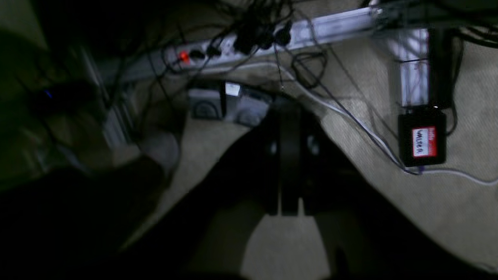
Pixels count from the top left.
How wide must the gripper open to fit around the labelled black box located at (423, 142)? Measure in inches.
4.2 inches
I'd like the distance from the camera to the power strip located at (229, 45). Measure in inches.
23.2 inches
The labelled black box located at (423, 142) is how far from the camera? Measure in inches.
24.3 inches
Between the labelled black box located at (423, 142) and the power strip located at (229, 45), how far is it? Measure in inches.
19.8 inches
